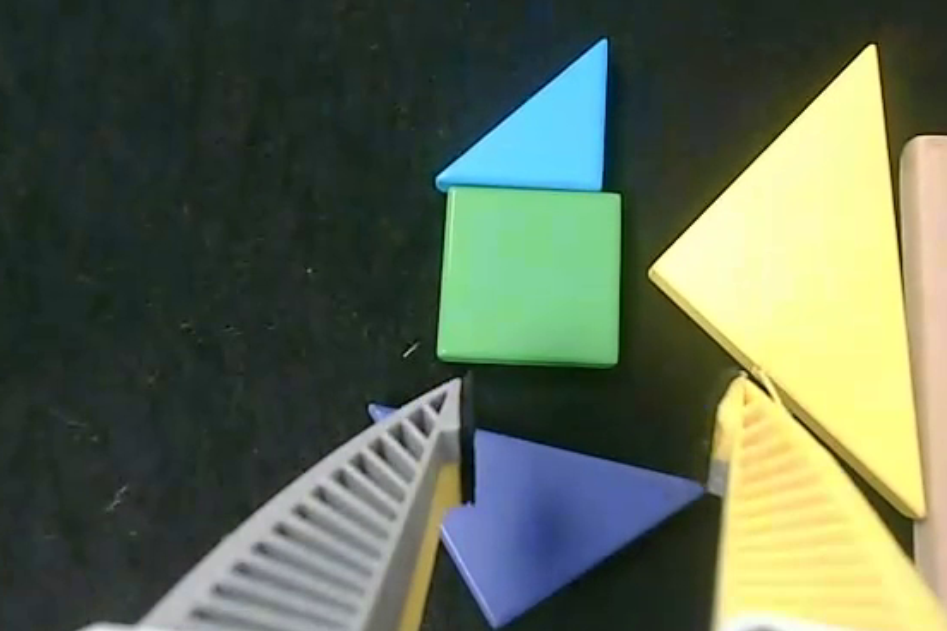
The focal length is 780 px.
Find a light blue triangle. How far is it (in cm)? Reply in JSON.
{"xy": [544, 134], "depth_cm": 16.3}
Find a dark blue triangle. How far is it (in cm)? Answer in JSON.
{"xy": [551, 518], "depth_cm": 14.7}
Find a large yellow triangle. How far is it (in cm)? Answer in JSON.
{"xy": [808, 270], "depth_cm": 15.6}
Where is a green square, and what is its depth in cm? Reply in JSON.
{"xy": [530, 273], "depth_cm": 15.4}
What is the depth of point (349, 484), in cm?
10.3
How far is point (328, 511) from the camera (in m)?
0.097
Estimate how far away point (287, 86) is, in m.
0.180
